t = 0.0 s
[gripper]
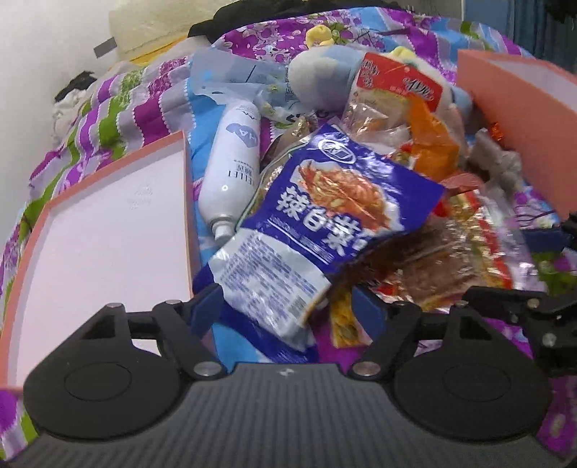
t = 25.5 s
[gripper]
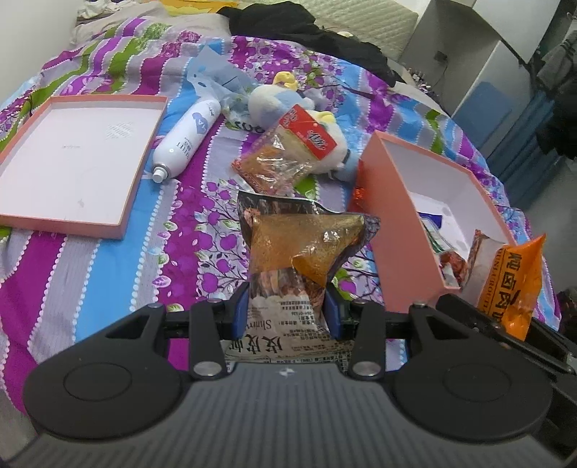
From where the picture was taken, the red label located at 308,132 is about 0.436 metres away.
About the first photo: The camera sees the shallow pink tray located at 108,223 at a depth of 0.309 metres.
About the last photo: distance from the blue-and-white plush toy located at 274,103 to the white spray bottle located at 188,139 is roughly 0.173 metres
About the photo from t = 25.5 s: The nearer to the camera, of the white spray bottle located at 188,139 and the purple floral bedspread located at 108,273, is the purple floral bedspread.
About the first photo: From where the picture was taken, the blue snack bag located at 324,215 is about 0.186 metres away.
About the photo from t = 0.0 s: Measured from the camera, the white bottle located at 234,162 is 0.257 metres away.
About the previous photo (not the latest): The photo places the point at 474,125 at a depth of 0.287 metres.
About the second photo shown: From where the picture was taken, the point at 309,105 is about 0.490 metres away.
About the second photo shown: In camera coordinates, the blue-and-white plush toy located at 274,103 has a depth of 0.460 metres.
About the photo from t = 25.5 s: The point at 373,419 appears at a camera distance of 0.042 metres.
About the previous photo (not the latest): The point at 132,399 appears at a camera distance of 0.042 metres.
